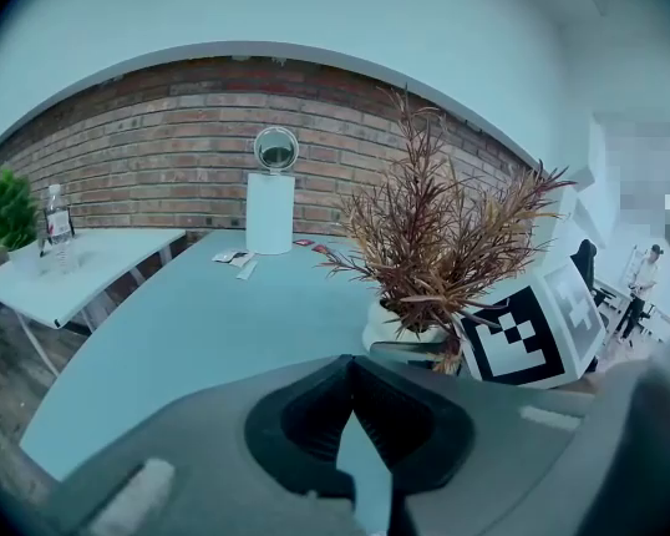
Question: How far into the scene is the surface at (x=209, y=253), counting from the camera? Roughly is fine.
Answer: Looks like 47 centimetres.

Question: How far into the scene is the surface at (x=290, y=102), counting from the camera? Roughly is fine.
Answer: Looks like 55 centimetres.

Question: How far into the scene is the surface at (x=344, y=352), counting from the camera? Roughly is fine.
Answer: Looks like 24 centimetres.

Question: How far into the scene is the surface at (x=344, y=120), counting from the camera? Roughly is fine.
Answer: Looks like 61 centimetres.

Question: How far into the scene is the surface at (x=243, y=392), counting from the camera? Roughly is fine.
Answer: Looks like 6 centimetres.

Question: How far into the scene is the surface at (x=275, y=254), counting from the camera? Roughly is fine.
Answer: Looks like 51 centimetres.

